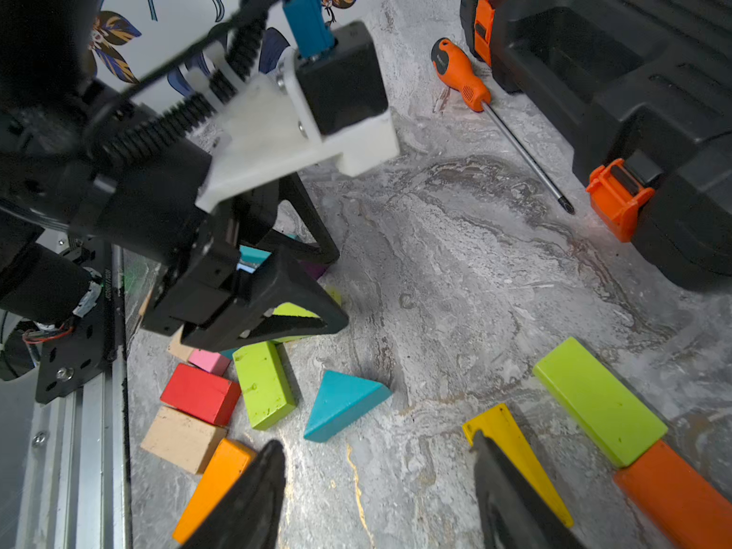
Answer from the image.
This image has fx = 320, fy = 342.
Depth to the yellow brick located at column 516, row 441, please. (Unit: cm)
17.6cm
From the tips of the fingers, how far is it to the orange brick located at column 697, row 510? (Unit: cm)
16.2cm
Along the approach vector, what's the offset from the TCP to the lime brick located at column 600, row 401? (Unit: cm)
6.7cm
side-to-side offset of the yellow brick located at column 516, row 441 from fingertips
(Unit: cm)
right 7.4cm
